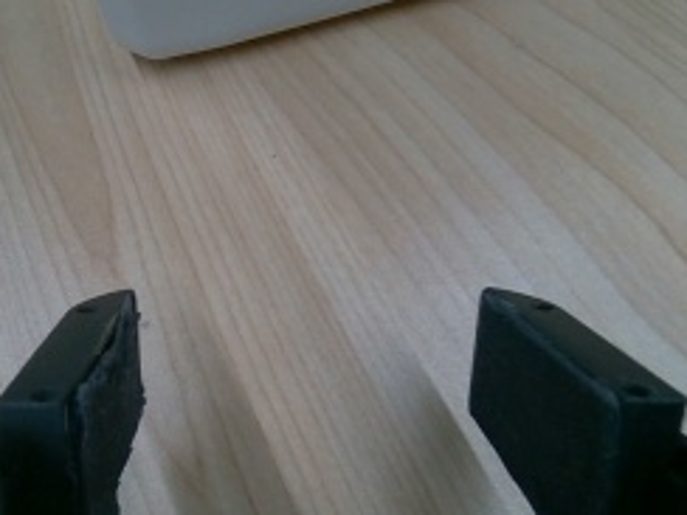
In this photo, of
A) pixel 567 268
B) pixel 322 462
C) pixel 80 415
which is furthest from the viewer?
pixel 567 268

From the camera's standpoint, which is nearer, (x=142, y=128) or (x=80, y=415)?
(x=80, y=415)

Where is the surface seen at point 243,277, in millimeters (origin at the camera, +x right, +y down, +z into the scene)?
(-21, 4, 127)

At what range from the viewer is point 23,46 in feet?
0.518

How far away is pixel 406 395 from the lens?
0.382 feet

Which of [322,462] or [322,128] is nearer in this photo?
[322,462]

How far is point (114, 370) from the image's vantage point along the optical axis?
0.077 meters

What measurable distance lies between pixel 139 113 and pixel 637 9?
12.7cm

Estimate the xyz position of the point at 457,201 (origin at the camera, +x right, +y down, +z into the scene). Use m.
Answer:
(0.024, -0.012, 0.138)

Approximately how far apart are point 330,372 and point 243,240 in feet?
0.114

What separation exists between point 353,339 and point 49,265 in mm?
67

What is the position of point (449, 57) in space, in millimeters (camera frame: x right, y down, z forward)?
(25, -49, 158)

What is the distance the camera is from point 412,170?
0.141 meters

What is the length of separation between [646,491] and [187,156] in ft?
0.365

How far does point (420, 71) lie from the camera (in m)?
0.156

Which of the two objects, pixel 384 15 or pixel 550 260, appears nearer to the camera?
pixel 550 260

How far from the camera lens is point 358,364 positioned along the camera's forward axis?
0.389 feet

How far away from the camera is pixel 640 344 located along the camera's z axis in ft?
0.406

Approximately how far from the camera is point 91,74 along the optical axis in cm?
15.3

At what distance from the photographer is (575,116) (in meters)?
0.150

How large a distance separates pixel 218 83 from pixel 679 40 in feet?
0.369

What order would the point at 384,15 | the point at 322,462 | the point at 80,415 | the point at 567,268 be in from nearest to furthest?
the point at 80,415, the point at 322,462, the point at 567,268, the point at 384,15
